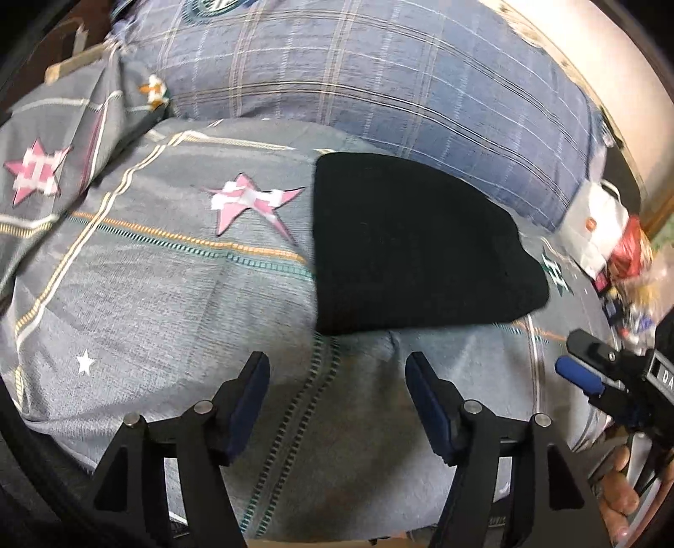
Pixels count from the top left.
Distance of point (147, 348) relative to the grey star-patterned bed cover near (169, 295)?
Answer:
3.8 centimetres
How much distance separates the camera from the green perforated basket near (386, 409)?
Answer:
The camera can't see the green perforated basket from here.
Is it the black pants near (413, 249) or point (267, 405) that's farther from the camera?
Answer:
The black pants near (413, 249)
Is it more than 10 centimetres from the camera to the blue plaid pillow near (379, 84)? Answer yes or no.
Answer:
Yes
